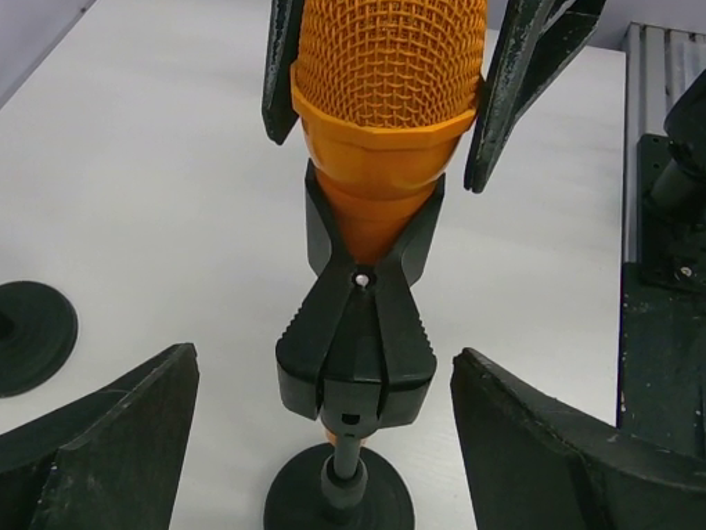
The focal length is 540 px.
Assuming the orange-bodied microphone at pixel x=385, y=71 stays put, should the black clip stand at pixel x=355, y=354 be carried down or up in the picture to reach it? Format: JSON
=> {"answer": "up"}
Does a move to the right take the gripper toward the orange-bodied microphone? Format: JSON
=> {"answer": true}
